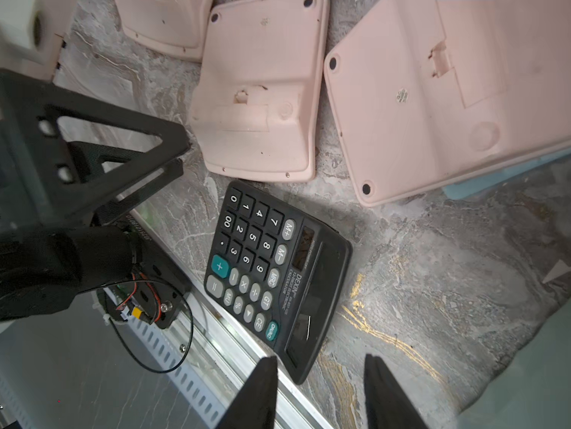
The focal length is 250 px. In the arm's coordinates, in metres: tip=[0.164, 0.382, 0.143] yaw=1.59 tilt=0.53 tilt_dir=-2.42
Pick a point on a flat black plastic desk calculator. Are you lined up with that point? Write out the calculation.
Flat black plastic desk calculator: pixel (278, 275)
Going straight down, the gripper lands at: (377, 278)
Offset right in the image: about -0.081 m
Offset up in the image: about 0.001 m
Image right, in the arm's axes = (cos(yaw), sin(yaw)) = (cos(1.59), sin(1.59)) = (-0.019, 1.000)
Image up, in the arm's axes = (-sin(yaw), cos(yaw)) = (-1.000, -0.019)
Move = offset right * image right + offset up * image up = -0.081 * (-0.019, 1.000) + 0.001 * (-1.000, -0.019) = (0.001, -0.081) m
Target = tip + move = (0.164, 0.382) + (0.001, -0.081) = (0.165, 0.301) m
Length of the move = sqrt(0.001^2 + (-0.081)^2) = 0.081 m
Lined up (within 0.02 m)? 0.081 >= 0.02, so no
